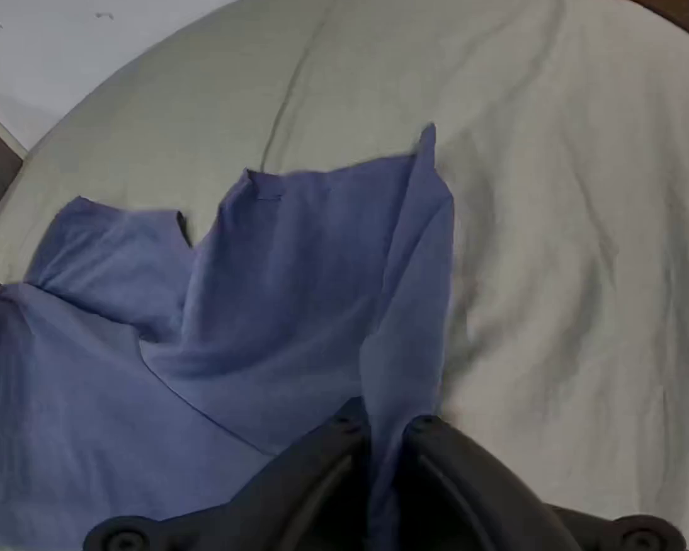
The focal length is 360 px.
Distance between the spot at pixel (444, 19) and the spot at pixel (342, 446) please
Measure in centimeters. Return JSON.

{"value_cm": 39.2}

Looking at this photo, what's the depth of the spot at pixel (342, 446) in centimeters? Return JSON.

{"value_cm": 8.4}

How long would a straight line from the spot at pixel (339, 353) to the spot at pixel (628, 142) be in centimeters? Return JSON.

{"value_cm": 21.8}

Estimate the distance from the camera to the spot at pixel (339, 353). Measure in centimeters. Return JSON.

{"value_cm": 17.2}

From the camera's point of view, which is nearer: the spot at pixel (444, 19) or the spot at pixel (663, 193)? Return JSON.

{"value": "spot at pixel (663, 193)"}

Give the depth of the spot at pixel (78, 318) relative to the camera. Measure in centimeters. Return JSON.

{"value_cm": 25.7}

